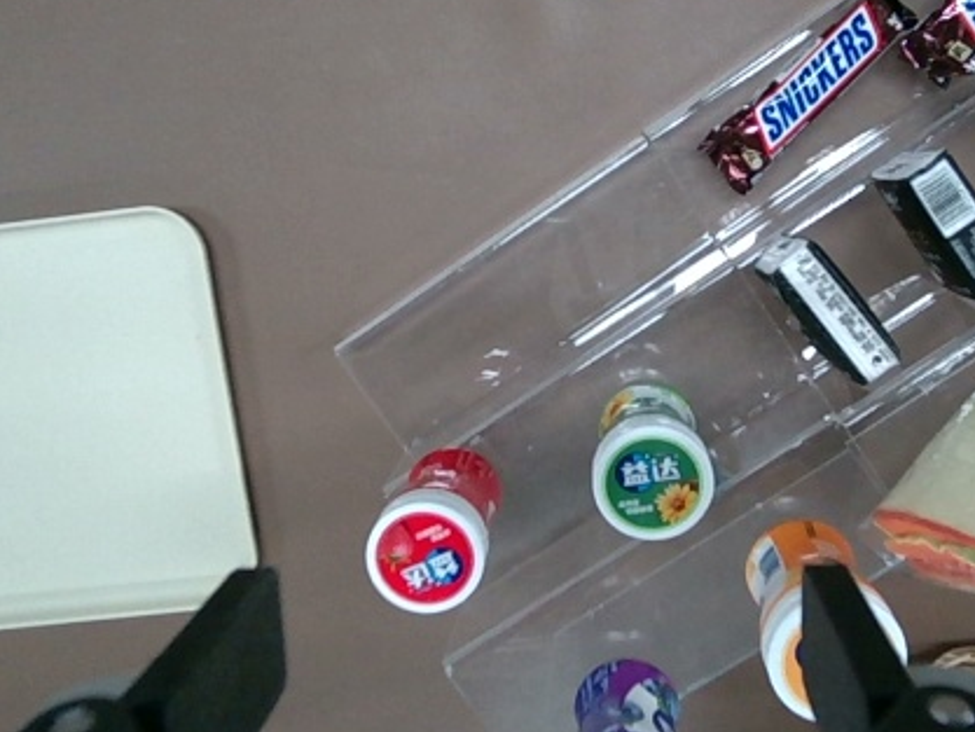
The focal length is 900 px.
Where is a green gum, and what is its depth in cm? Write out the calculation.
Position in the image: (655, 466)
Endpoints: (592, 461), (711, 461)
Size in pixels = 711 - 592 = 119 px
Actual size ~ 5.4 cm
Distance = focal length * actual size / size in pixels = 900 * 5.4 / 119 = 40.8 cm
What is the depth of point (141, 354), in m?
0.578
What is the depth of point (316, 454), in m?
0.582
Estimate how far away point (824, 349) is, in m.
0.443
